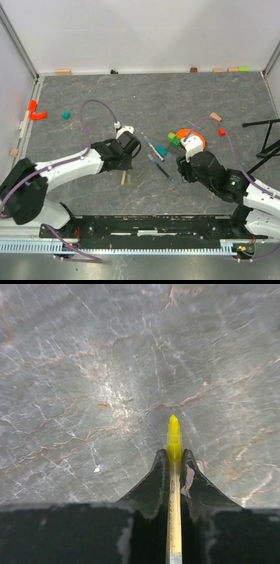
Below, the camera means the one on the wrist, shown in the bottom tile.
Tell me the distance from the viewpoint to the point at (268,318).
15.5 cm
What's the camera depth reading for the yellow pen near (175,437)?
13.4 cm
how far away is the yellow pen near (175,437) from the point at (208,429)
5.9 cm
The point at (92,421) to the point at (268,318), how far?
14.0 cm
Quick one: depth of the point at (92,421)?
19.0 cm
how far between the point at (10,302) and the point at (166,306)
9.7 cm
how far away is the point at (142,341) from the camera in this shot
16.9 cm
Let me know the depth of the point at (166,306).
16.1 cm
